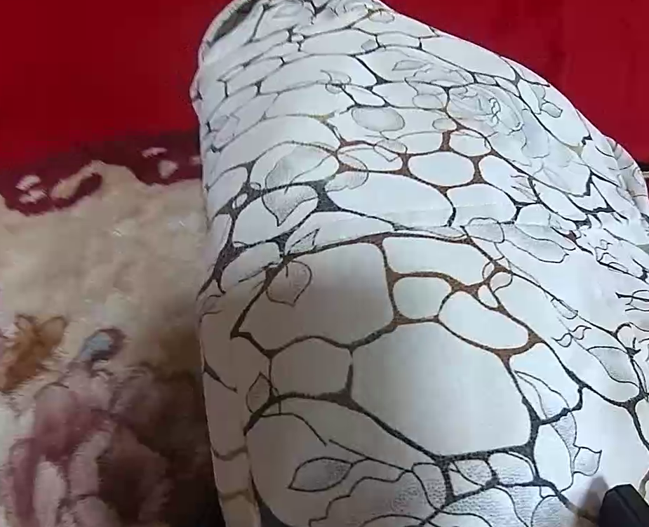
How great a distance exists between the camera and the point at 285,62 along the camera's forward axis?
182 mm

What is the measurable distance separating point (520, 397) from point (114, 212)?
23.9 cm

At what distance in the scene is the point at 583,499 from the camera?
0.249ft

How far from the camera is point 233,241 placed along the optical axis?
4.99 inches

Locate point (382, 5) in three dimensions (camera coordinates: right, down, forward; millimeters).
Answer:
(22, -143, 205)

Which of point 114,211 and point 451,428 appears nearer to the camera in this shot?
point 451,428

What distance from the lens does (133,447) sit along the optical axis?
15.4cm

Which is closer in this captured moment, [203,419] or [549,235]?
[549,235]

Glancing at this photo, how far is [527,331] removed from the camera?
0.099m

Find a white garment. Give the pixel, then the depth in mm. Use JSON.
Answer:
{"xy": [418, 318], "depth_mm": 101}

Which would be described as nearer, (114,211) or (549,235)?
(549,235)

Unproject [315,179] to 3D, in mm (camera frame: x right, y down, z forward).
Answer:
(-3, -25, 129)

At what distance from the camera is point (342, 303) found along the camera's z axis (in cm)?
10.5

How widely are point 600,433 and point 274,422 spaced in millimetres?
81

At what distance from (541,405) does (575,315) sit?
3.4 centimetres

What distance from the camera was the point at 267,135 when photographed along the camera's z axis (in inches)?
5.83

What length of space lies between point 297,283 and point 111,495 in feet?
0.392

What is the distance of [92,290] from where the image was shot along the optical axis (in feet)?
0.667
